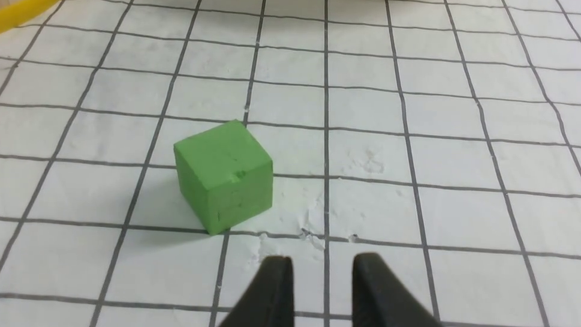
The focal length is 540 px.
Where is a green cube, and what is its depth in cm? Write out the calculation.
Location: (223, 158)
Opposite edges: (204, 131), (247, 218)
Apparent span = √((247 − 204)² + (218 − 131)²) = 97 px
Physical span ≈ 4.7 cm
Distance = focal length × physical span ÷ apparent span = 540 × 4.7 ÷ 97 = 26.2 cm
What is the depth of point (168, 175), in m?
0.286
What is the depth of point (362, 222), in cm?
27.1
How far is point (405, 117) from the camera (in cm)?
33.1
